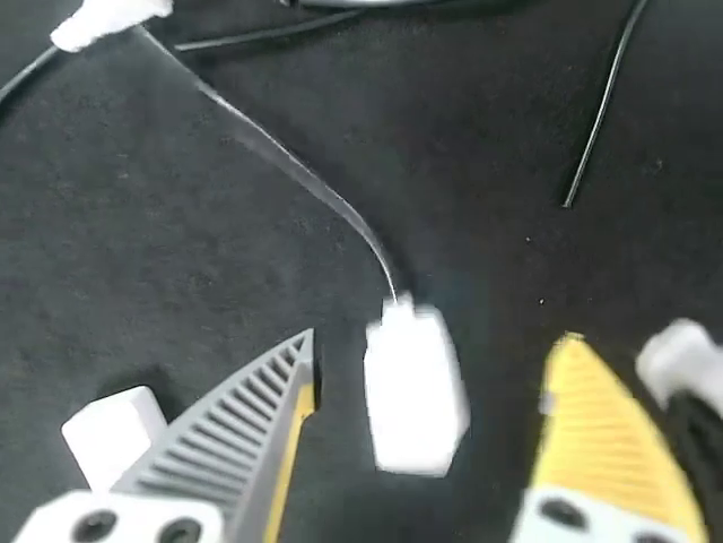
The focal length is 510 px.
Report the depth value at the white rectangular block at column 411, row 379. Measure in cm. Round it. Spell it out. Nineteen centimetres
What is the distance between the camera and the spot at pixel column 277, row 440? Measure in cm. Round it. Spell it out. Nine centimetres
How much distance separates the camera from the spot at pixel column 524, row 347? Measure in cm. Round it. Spell it out. Twenty-one centimetres
What is the depth value of the spot at pixel column 383, row 293? Measure in cm. Round it. Spell it out. Twenty centimetres
how about the spot at pixel column 368, row 231, is it farther than 10 centimetres from the camera
Answer yes or no. Yes
Please tell me the depth of the spot at pixel column 390, row 39 as seen from the camera. Measure in cm. Round it. Spell it out. Eighteen centimetres
Not the pixel distance, the real one: how far is the spot at pixel column 481, row 135 from the white rectangular block at column 411, row 379? Measure in cm. Round it. Spell it out. Nine centimetres
what depth is the spot at pixel column 481, row 135 at
Measure in cm. Round it. Spell it out. Nineteen centimetres
